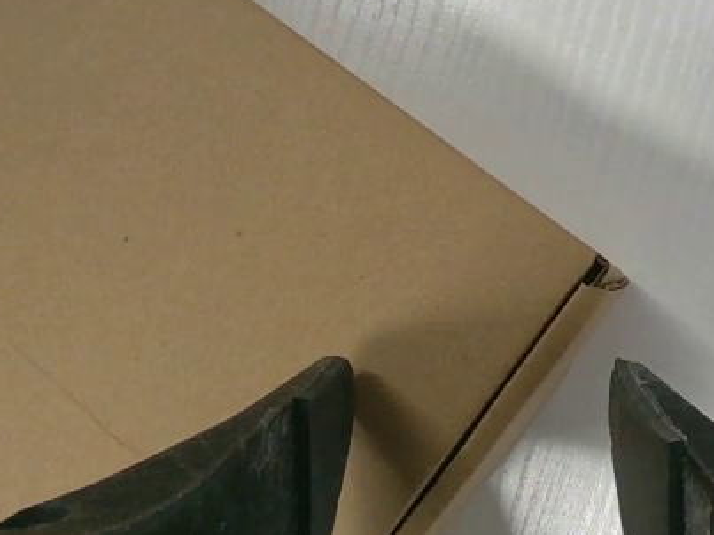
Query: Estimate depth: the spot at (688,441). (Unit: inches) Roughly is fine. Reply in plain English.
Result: The estimated depth of the spot at (688,441) from the camera is 4 in.
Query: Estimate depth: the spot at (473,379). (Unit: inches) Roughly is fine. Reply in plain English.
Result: The estimated depth of the spot at (473,379) from the camera is 6 in.
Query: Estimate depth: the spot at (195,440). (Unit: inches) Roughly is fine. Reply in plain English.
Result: The estimated depth of the spot at (195,440) from the camera is 4 in.
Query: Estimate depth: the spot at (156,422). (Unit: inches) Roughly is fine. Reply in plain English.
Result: The estimated depth of the spot at (156,422) from the camera is 7 in.
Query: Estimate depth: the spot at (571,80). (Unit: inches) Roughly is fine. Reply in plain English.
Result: The estimated depth of the spot at (571,80) from the camera is 7 in.
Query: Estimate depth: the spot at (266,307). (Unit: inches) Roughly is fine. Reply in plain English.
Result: The estimated depth of the spot at (266,307) from the camera is 6 in.
